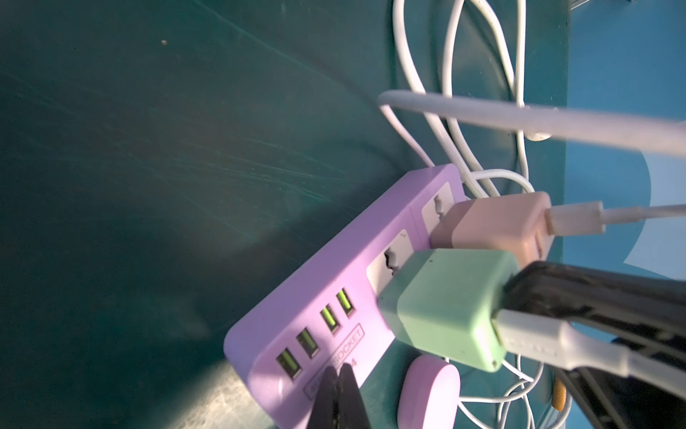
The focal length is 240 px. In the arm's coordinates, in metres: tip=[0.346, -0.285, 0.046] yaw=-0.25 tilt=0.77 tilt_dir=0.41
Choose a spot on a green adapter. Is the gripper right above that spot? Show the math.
Green adapter: at (446, 304)
Where the gripper would land: (333, 365)
Gap right in the picture ~ 0.033 m
Gap up in the picture ~ 0.024 m
Picture right, in the arm's axes = (cos(yaw), sin(yaw)) = (cos(-0.25), sin(-0.25)) = (0.969, -0.247)
Picture up, in the arm's axes = (-sin(yaw), cos(yaw)) = (0.247, 0.969)
Move = gap right * picture right + gap up * picture up = 0.033 * (0.969, -0.247) + 0.024 * (0.247, 0.969) = (0.038, 0.015) m
Goal = tip + move = (0.346, -0.285) + (0.038, 0.015) = (0.384, -0.270) m
Distance to move = sqrt(0.038**2 + 0.015**2) = 0.041 m
Lined up (within 0.02 m)? 0.041 >= 0.02, so no
